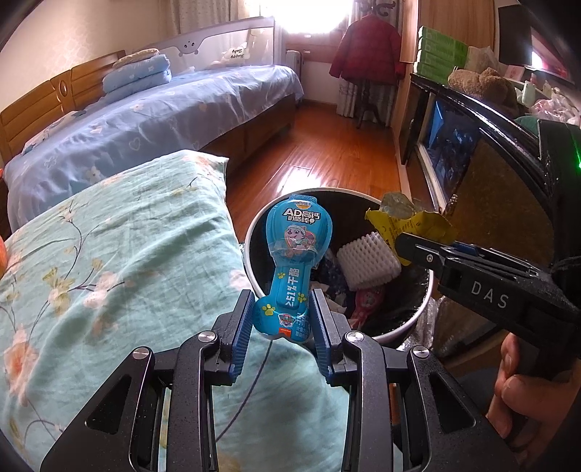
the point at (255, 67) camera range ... 1191 millimetres
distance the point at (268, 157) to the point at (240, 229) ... 611 millimetres
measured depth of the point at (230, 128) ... 847 millimetres
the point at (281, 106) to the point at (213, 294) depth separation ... 1136 millimetres
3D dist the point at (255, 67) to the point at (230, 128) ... 779 millimetres
